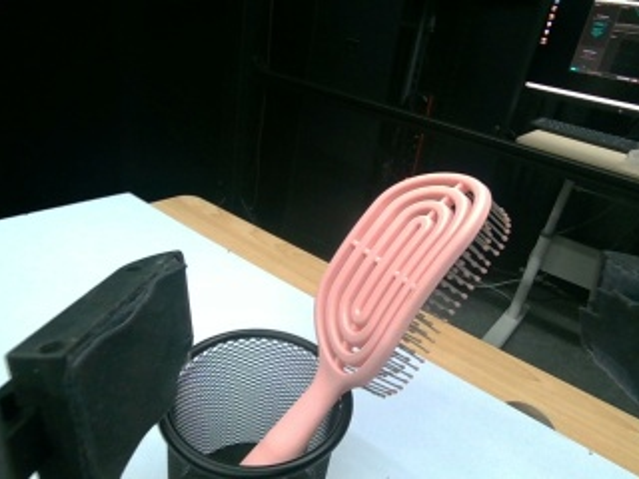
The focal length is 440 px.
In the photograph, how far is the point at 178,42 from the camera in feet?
4.208

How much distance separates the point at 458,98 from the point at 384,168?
15.55 inches

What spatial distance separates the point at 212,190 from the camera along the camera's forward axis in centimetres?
158.2

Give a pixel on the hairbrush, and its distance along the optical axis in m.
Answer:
(398,290), 0.194 m

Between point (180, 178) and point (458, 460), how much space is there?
1342 millimetres

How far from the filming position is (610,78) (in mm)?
1218

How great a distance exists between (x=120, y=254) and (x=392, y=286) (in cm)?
36.6

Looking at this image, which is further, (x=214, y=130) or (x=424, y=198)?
(x=214, y=130)

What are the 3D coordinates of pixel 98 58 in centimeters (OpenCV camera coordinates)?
(-56.4, -46.5, 115.1)

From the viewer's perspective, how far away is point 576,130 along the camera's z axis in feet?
4.033

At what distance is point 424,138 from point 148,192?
3.715 feet

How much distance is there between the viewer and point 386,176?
6.032 ft

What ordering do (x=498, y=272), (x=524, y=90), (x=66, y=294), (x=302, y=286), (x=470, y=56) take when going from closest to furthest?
1. (x=66, y=294)
2. (x=302, y=286)
3. (x=524, y=90)
4. (x=470, y=56)
5. (x=498, y=272)

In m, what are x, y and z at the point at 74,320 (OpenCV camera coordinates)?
(-0.036, 0.012, 0.066)

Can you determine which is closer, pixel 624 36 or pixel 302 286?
pixel 302 286

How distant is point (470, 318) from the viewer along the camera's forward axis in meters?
1.647

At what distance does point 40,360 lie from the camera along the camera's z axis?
0.057 meters

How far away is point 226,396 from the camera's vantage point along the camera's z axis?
9.96 inches
